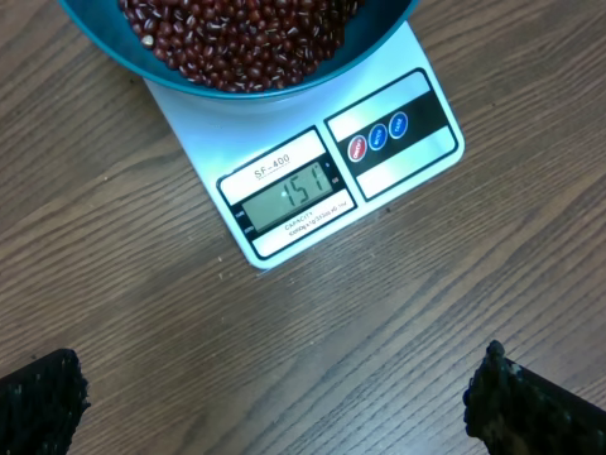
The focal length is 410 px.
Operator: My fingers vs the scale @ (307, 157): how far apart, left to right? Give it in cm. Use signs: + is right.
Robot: 1.3
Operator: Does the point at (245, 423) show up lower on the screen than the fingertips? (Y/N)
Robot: Y
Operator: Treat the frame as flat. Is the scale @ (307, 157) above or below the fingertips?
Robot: above
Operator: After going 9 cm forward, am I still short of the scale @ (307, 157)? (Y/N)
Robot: Y
